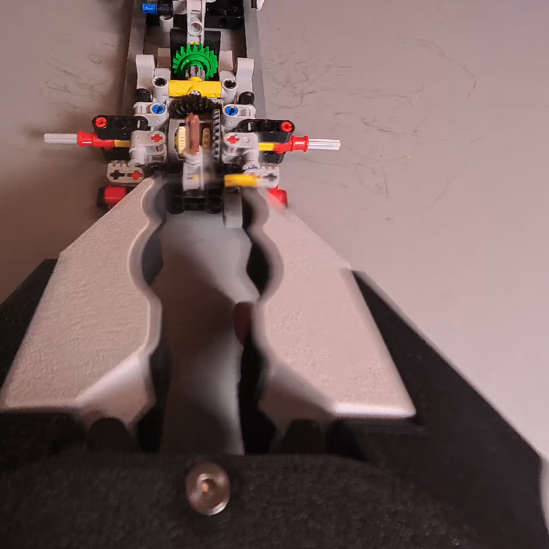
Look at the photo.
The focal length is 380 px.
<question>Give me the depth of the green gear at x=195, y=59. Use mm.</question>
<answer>161 mm.</answer>
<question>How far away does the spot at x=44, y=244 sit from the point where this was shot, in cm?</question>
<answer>15.2 cm.</answer>
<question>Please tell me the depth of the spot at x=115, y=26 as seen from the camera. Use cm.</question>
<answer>19.5 cm.</answer>
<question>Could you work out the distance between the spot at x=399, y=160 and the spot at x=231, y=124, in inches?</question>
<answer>3.7 in.</answer>
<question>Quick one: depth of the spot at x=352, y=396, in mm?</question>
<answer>71 mm.</answer>
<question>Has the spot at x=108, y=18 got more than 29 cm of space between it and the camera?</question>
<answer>No.</answer>
